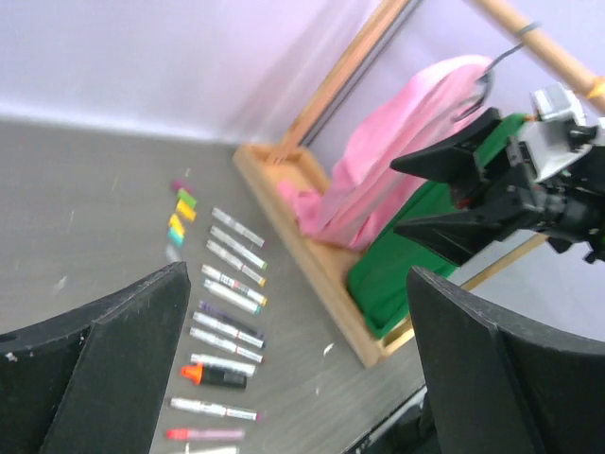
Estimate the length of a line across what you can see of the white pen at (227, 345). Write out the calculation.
Actual span ≈ 12.4 cm
Endpoints: (190, 331), (262, 359)
Apparent span = √((262 − 190)² + (359 − 331)²) = 77 px
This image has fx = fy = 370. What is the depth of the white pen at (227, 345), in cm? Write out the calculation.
Distance from the camera = focal length × actual span ÷ apparent span = 370 × 12.4 ÷ 77 = 59.6 cm
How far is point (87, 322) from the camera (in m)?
0.08
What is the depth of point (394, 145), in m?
0.63
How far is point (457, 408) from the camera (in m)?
0.10
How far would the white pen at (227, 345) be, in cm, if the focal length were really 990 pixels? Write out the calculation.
Distance from the camera = focal length × actual span ÷ apparent span = 990 × 12.4 ÷ 77 = 159.4 cm
